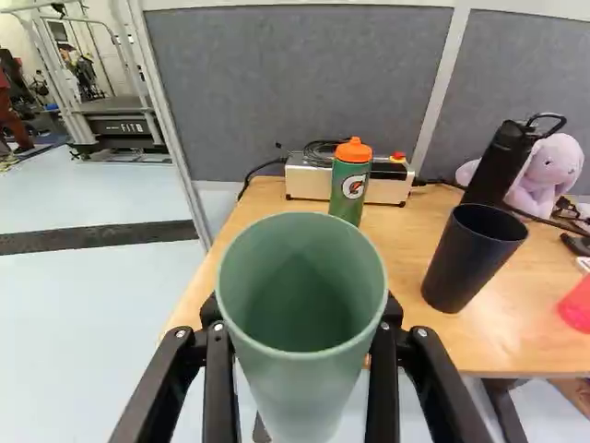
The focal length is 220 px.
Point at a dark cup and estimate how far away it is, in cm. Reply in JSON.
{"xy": [466, 239], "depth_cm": 28.4}
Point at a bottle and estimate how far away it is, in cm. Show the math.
Pixel: (353, 156)
Opposite edges: (332, 177), (366, 183)
Size in pixels = √((366 − 332)² + (183 − 177)²) = 35 px
Physical size ≈ 6.9 cm
Depth = focal length × physical size ÷ size in pixels = 220 × 6.9 ÷ 35 = 43.4 cm
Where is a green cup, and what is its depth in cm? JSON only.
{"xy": [301, 281], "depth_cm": 15.2}
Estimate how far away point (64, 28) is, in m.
4.035
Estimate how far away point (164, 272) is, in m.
1.278
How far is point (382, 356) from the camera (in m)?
0.106
